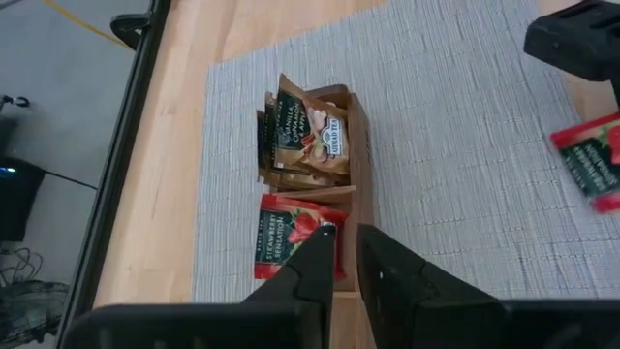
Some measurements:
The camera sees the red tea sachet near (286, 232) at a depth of 0.25 meters.
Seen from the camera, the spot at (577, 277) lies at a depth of 0.21 meters.
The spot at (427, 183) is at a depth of 0.27 meters.
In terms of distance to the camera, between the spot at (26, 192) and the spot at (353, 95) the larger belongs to the spot at (26, 192).
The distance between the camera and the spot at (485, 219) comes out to 0.24 meters.
